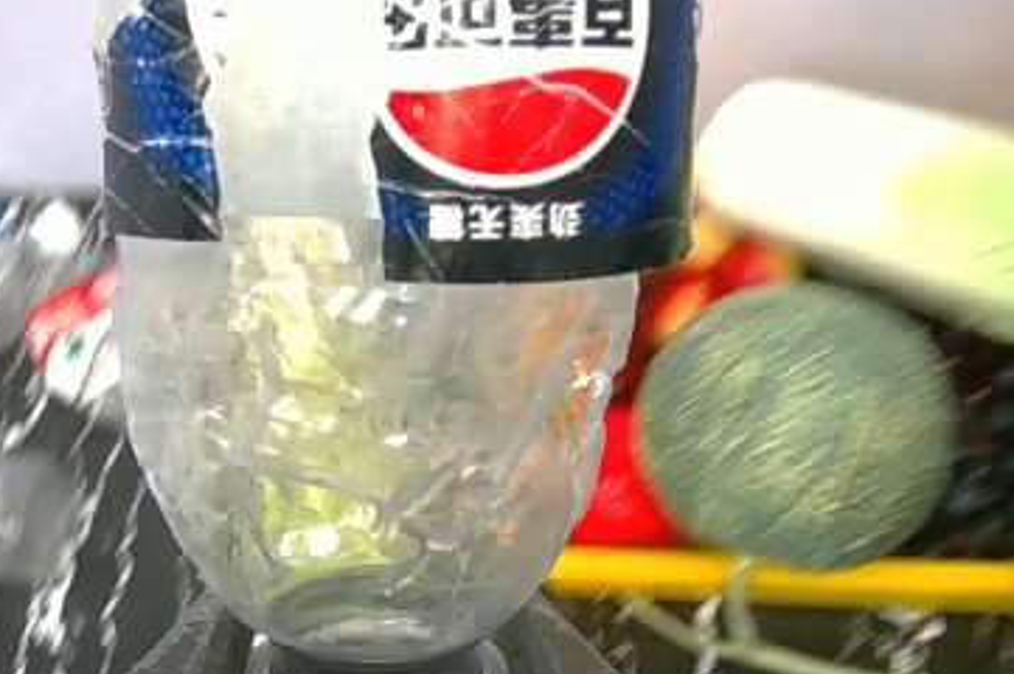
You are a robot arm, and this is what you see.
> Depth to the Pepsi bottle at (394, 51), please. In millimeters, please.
85
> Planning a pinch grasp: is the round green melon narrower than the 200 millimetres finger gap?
yes
